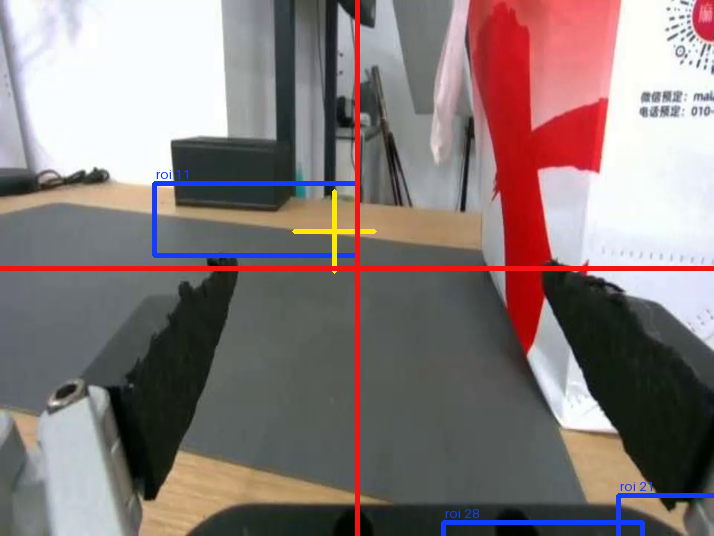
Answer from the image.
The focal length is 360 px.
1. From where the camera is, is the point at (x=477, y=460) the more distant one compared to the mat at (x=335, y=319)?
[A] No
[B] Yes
A
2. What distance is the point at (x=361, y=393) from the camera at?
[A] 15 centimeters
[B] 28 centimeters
B
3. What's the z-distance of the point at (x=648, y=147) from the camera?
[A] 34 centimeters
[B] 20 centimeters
B
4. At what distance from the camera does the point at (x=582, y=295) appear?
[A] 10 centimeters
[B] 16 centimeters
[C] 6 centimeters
A
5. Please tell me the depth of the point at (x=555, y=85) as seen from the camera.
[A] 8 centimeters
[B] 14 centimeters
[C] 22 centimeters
C
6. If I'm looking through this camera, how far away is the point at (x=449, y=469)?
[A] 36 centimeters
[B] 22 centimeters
B
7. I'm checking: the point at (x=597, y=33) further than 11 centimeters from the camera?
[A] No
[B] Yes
B
